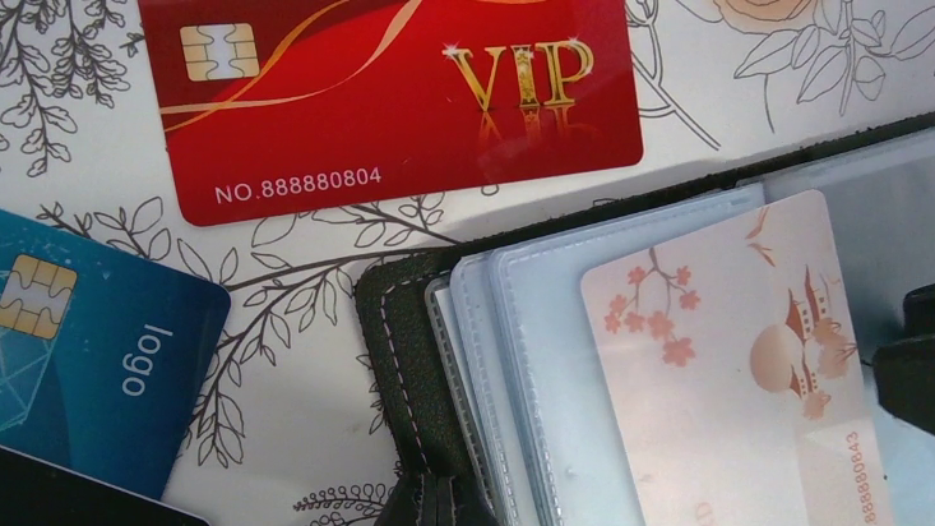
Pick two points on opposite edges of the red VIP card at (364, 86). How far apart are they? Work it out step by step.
Physical size ≈ 8.5 cm
Edges: (161, 114), (629, 51)
Size in the image = √((629 - 161)² + (114 - 51)²) = 472 px
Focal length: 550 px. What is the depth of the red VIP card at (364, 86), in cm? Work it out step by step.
Depth = focal length · physical size / size in the image = 550 · 8.5 / 472 = 9.9 cm
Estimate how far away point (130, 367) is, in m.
0.085
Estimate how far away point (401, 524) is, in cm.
7.3
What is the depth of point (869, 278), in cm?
11.4
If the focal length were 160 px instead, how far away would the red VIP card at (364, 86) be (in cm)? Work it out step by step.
Depth = focal length · physical size / size in the image = 160 · 8.5 / 472 = 2.9 cm
